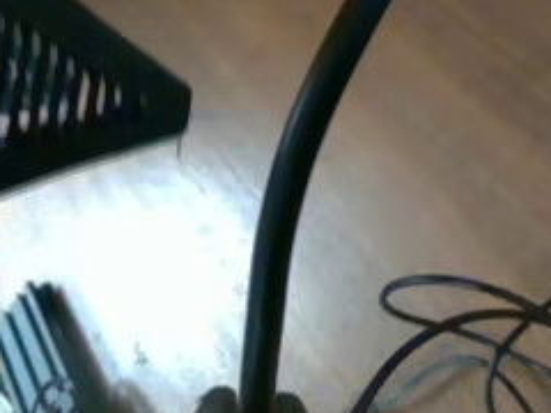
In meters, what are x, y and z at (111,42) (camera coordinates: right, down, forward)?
(-0.039, -0.040, 0.176)

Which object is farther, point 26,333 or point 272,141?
point 26,333

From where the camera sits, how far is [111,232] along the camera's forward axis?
1.777 ft

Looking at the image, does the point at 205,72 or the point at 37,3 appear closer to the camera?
the point at 37,3

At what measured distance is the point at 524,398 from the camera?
1.143 feet

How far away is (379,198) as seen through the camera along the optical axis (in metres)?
0.41

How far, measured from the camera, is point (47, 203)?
594mm

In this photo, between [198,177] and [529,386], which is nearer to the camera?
[529,386]

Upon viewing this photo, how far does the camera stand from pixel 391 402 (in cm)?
38.8

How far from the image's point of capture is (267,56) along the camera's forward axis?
1.571ft

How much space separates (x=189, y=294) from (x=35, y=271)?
0.17 m

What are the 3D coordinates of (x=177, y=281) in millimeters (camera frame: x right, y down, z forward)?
(-64, 48, 493)

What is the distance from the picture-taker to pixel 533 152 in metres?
0.36

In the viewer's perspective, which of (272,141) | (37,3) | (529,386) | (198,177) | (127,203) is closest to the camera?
(37,3)

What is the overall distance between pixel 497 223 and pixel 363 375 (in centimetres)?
10.6

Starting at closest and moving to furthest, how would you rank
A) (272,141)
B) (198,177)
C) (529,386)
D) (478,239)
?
(529,386), (478,239), (272,141), (198,177)

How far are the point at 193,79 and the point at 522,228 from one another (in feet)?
0.84

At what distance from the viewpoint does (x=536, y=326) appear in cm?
35.0

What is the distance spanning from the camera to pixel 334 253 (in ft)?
1.39

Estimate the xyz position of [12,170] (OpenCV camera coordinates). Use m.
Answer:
(-0.060, -0.008, 0.167)

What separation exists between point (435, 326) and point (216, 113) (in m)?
0.21

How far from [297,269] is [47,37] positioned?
290 mm
